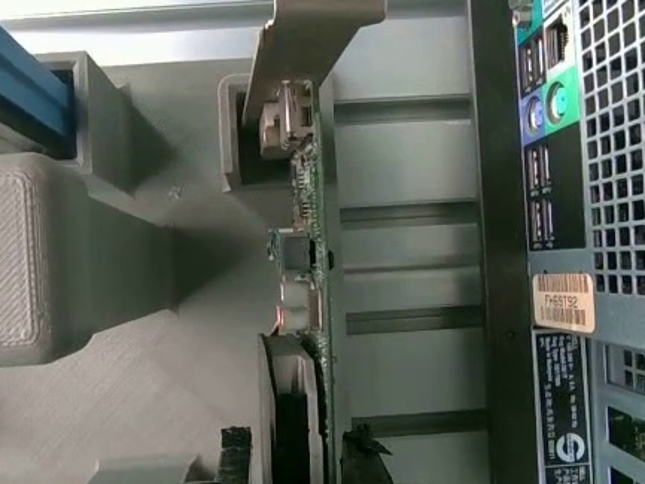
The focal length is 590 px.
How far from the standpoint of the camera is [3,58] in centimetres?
13.0

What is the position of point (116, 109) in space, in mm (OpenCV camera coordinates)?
(-71, -46, 200)

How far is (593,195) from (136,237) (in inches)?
4.98

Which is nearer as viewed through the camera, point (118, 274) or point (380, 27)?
point (118, 274)

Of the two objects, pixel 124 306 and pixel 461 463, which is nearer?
pixel 124 306

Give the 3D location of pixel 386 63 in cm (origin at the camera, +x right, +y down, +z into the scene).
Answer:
(2.4, -6.8, 22.8)

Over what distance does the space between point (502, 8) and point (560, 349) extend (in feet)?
0.40

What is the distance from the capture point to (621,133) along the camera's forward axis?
157 mm

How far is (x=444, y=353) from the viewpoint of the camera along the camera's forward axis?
0.23m

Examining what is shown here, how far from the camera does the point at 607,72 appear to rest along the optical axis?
0.529ft

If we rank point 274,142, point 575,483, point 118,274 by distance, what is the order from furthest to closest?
point 575,483
point 274,142
point 118,274

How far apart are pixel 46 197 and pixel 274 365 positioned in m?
0.08

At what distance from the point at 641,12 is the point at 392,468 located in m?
0.17

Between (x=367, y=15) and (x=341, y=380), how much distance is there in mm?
148

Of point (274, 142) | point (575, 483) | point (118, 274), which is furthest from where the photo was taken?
point (575, 483)

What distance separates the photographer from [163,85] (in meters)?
0.22

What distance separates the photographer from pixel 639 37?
0.484 feet

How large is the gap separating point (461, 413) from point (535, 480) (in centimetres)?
3.3

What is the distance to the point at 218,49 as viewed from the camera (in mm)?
223

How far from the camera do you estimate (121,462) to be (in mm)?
208

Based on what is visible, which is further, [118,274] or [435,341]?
[435,341]

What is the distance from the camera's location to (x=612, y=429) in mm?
204

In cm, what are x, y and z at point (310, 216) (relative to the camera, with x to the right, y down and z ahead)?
(-0.3, -0.6, 14.9)
